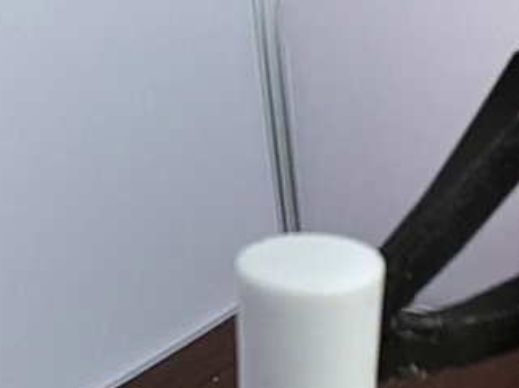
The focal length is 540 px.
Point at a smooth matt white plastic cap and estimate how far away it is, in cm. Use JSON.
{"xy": [308, 285], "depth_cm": 4.9}
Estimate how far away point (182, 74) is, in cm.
73.2
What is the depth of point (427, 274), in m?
0.10
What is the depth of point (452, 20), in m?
0.65
